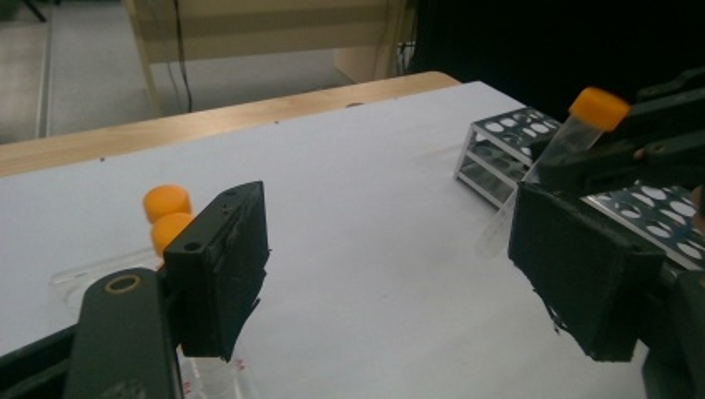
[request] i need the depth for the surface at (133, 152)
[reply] Estimated at 39.0 centimetres.
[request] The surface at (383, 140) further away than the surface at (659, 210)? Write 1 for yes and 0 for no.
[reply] 1
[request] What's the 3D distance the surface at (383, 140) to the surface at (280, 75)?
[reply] They're about 192.0 centimetres apart.
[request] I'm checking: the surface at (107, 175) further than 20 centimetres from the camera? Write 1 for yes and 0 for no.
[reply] 1
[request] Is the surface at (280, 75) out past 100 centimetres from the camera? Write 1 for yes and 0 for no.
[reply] 1
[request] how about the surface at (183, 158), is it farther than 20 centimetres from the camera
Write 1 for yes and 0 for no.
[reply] 1
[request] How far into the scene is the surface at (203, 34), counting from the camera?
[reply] I'd say 136.9 centimetres.
